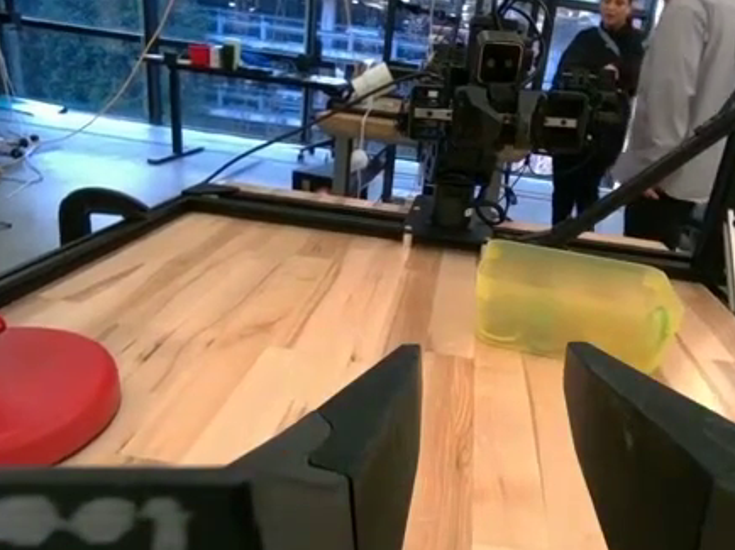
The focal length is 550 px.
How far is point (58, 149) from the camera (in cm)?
408.6
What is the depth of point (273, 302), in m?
0.536
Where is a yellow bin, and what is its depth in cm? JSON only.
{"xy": [556, 315], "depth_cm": 49.4}
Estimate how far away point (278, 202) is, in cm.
81.2
